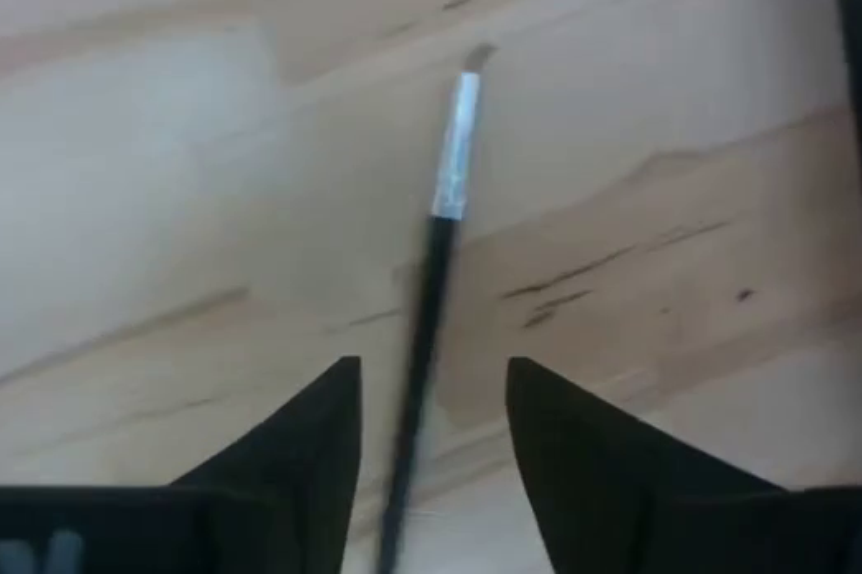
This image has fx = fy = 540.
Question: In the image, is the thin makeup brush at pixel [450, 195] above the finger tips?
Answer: yes

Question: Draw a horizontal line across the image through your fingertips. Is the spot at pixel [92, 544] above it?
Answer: no

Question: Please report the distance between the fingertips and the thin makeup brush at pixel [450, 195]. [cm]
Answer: 3.8

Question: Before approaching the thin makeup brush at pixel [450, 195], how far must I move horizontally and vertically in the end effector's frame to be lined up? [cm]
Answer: 0.4 right; 3.3 up

